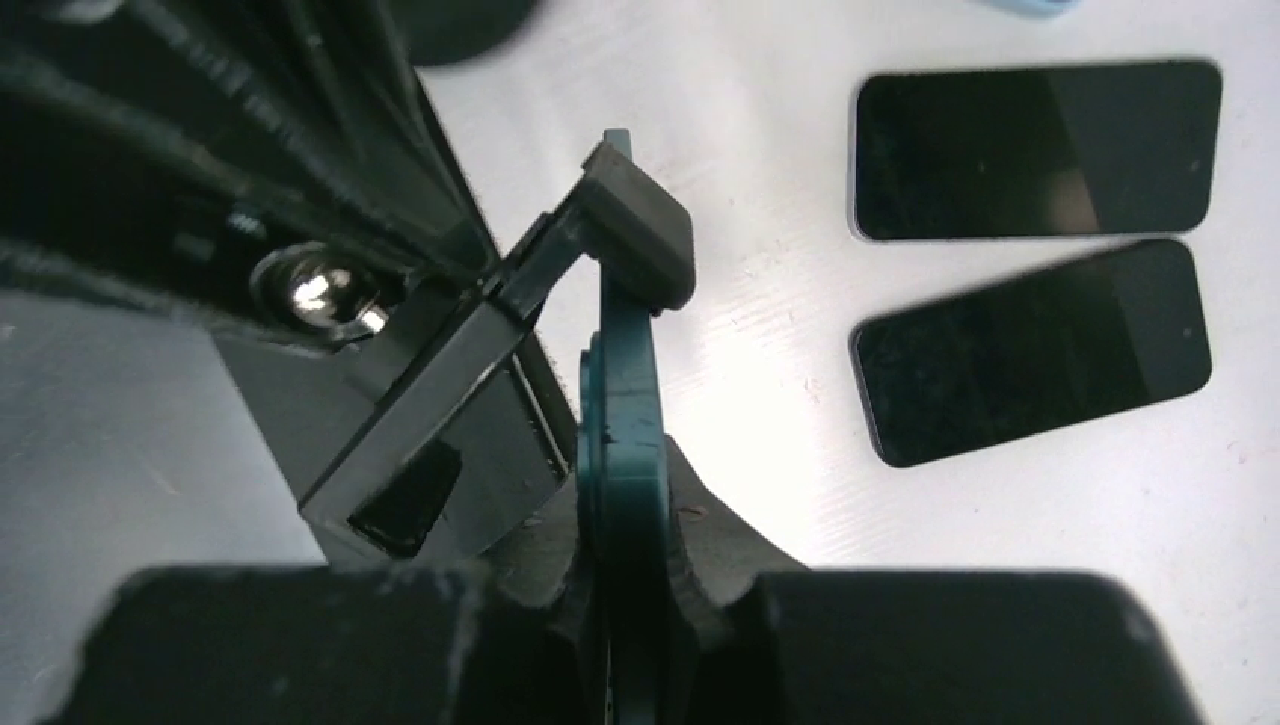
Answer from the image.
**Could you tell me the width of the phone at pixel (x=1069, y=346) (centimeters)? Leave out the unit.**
7

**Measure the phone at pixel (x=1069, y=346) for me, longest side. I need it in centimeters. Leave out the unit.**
15

